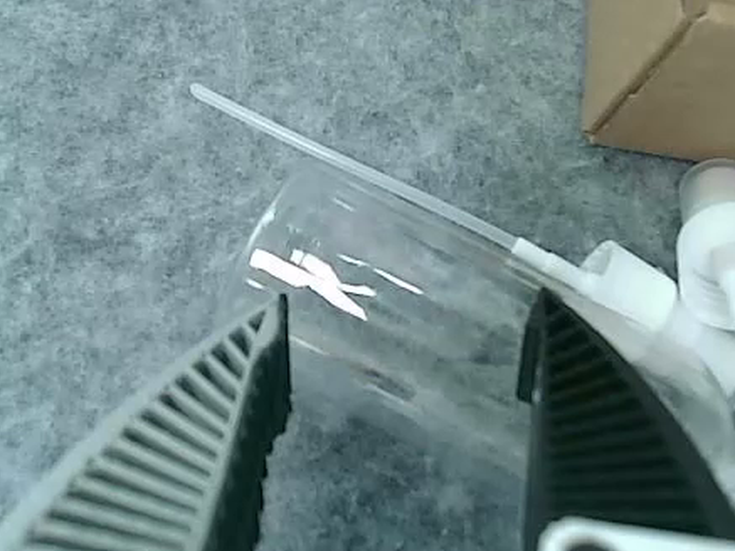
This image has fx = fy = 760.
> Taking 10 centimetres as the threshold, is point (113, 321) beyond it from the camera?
Yes.
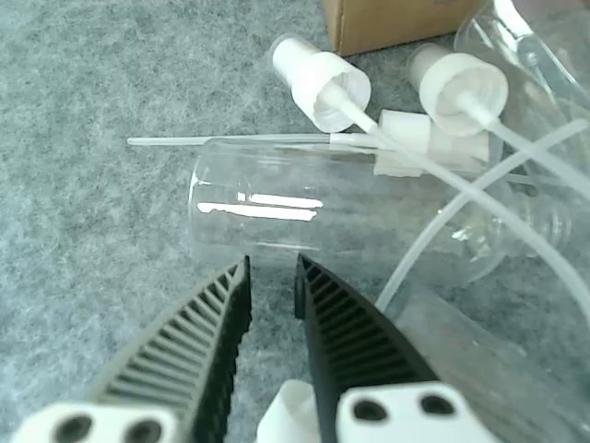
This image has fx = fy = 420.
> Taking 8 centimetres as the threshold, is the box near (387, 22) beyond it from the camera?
Yes.
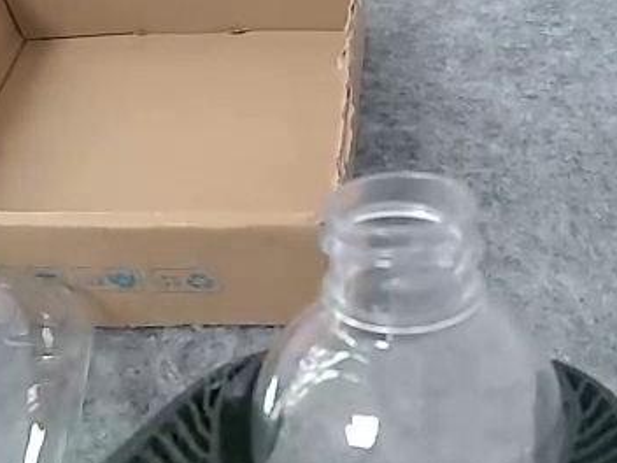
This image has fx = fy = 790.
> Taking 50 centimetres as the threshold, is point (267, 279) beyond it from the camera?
No.
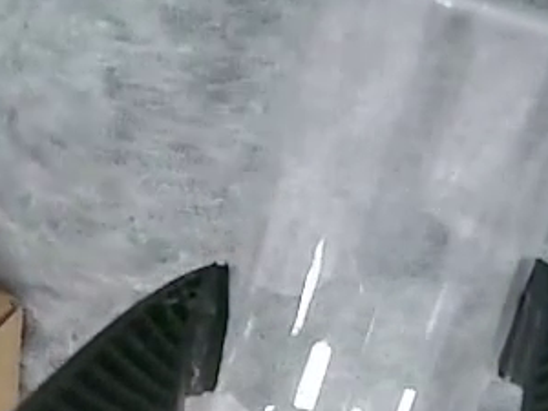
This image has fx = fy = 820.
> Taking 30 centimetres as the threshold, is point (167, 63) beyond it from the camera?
No.
